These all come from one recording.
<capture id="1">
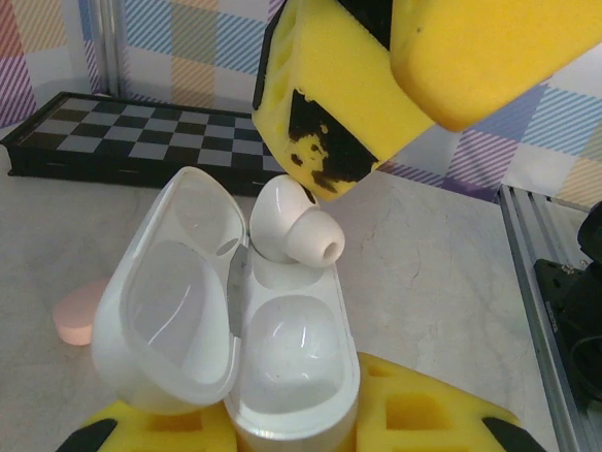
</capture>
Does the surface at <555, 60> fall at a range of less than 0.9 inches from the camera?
No
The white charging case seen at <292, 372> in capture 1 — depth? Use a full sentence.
The depth of the white charging case seen at <292, 372> in capture 1 is 2.5 inches.
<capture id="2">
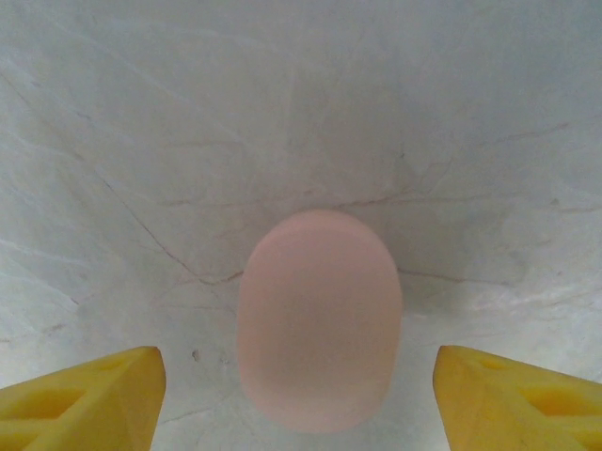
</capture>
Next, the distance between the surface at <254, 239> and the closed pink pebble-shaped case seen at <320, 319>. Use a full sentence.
The estimated distance from the closed pink pebble-shaped case seen at <320, 319> to the surface at <254, 239> is 1.4 inches.
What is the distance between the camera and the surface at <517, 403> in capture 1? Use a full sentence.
The distance between the lens and the surface at <517, 403> in capture 1 is 12.9 inches.
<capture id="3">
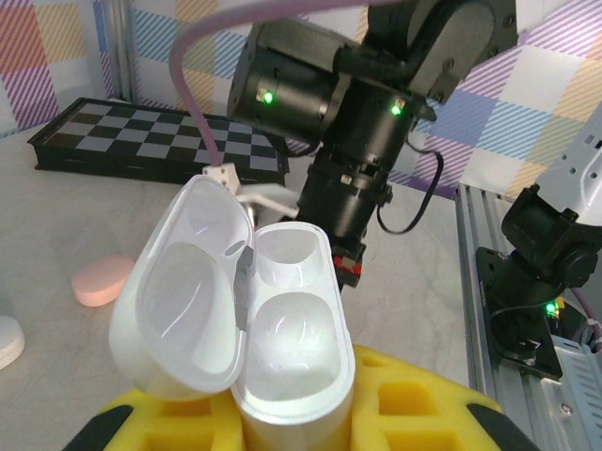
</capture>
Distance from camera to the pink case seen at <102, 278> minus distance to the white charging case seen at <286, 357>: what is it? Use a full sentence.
Along the viewing axis, the pink case seen at <102, 278> lies beyond the white charging case seen at <286, 357> by 11.1 inches.
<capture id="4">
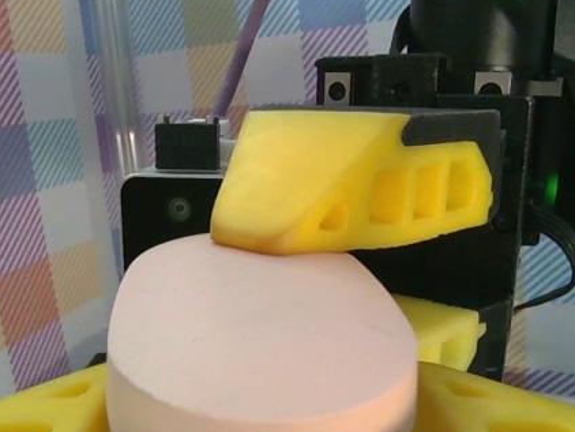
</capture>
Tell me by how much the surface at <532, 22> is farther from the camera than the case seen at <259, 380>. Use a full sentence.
Subtracting the depth of the case seen at <259, 380> from that of the surface at <532, 22> gives 5.5 inches.
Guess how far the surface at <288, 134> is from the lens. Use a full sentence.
The surface at <288, 134> appears at a camera distance of 3.9 inches.
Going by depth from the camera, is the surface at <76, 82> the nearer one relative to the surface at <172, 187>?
No
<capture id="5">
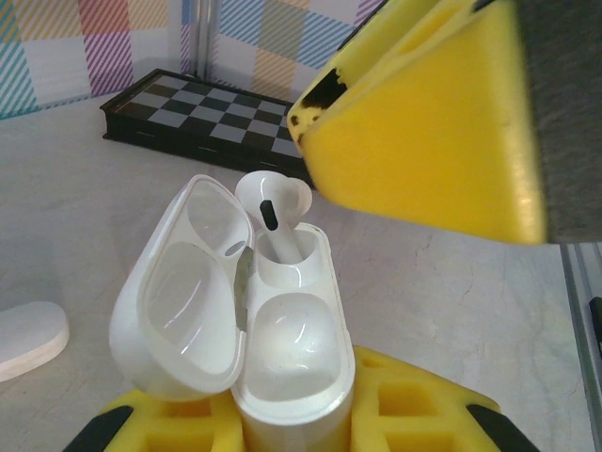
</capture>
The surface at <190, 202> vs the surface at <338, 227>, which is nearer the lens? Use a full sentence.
Of the two, the surface at <190, 202> and the surface at <338, 227>, the one nearest the camera is the surface at <190, 202>.
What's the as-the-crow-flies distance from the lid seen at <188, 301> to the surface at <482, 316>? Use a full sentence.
From the lid seen at <188, 301> to the surface at <482, 316> it is 15.4 inches.
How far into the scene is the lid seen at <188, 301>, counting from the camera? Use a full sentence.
The z-distance from the camera to the lid seen at <188, 301> is 2.4 inches.
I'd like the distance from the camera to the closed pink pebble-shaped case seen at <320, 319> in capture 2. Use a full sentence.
The closed pink pebble-shaped case seen at <320, 319> in capture 2 appears at a camera distance of 3.5 inches.
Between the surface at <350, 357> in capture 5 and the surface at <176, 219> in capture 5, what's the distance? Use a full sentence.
As the crow flies, the surface at <350, 357> in capture 5 to the surface at <176, 219> in capture 5 is 1.6 inches.
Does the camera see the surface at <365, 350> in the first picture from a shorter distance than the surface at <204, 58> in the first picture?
Yes
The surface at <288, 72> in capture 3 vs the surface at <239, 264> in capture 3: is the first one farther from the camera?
Yes
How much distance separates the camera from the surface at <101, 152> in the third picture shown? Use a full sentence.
Seen from the camera, the surface at <101, 152> in the third picture shown lies at a depth of 19.8 inches.
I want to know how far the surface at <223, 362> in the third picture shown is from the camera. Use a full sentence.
The distance between the lens and the surface at <223, 362> in the third picture shown is 2.3 inches.
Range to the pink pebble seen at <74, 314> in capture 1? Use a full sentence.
The depth of the pink pebble seen at <74, 314> in capture 1 is 11.7 inches.
